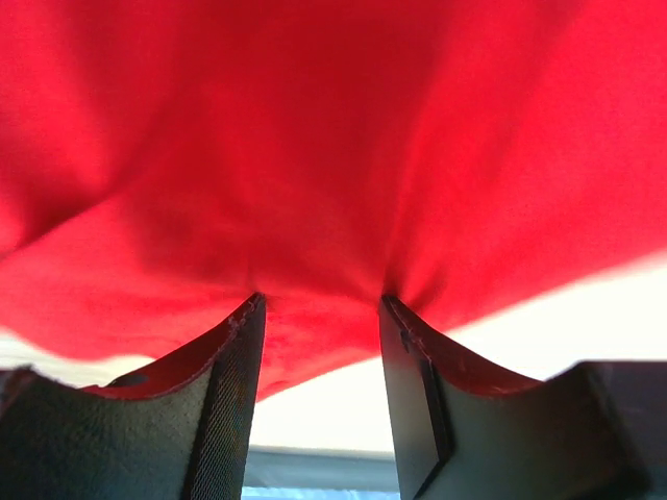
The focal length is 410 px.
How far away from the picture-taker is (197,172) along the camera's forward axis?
0.108m

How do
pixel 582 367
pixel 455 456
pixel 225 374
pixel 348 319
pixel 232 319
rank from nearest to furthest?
pixel 582 367 → pixel 455 456 → pixel 225 374 → pixel 232 319 → pixel 348 319

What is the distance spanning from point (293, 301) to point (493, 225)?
0.238 ft

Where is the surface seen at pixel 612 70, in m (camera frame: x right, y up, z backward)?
(0.058, 0.038, -0.085)

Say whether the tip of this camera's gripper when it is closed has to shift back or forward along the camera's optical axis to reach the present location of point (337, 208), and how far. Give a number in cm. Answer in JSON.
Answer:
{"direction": "back", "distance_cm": 3.2}

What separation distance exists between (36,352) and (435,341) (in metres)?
0.187

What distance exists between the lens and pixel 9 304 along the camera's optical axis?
0.149 metres

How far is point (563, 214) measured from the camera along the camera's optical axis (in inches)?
4.55

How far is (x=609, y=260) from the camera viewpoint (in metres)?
0.131

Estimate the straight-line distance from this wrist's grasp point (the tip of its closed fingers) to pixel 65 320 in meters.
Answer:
0.101

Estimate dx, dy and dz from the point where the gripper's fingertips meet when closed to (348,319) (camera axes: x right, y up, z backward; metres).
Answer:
(0.009, -0.007, -0.007)

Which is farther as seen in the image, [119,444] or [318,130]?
[318,130]

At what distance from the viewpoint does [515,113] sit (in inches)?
3.67

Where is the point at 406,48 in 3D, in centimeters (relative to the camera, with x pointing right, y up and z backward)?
(1.5, 4.2, -8.3)

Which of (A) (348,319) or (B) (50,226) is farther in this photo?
(A) (348,319)

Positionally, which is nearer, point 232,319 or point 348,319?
point 232,319

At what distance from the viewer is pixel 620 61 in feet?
0.274

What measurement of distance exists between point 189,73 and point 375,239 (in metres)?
0.067

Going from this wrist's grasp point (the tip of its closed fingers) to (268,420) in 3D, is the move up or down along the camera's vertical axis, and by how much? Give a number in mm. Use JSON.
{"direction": "down", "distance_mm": 86}

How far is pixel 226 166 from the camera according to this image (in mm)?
107

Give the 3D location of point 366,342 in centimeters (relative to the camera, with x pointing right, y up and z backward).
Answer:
(1.3, -3.7, -16.9)

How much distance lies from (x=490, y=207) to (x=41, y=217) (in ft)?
0.430

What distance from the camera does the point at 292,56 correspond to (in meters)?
0.085

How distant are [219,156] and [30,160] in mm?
50

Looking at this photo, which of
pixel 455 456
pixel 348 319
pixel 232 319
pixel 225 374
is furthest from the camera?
pixel 348 319

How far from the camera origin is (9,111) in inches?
3.71

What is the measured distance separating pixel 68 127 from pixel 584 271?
0.156 metres
